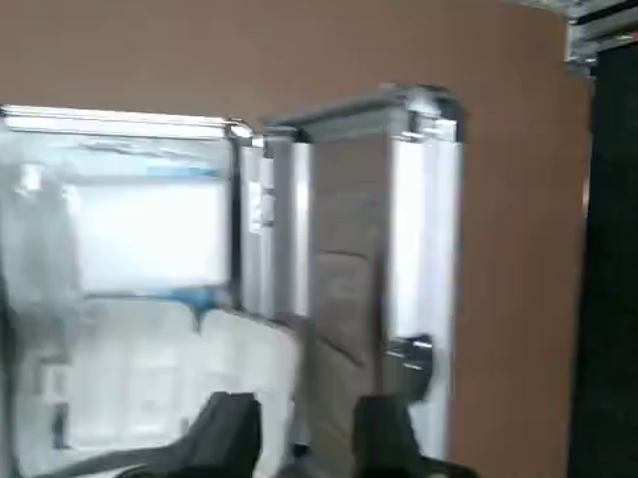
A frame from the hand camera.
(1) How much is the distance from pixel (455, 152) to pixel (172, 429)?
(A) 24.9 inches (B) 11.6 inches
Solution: B
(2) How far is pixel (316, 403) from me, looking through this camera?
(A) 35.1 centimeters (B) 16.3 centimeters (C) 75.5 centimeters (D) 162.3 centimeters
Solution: A
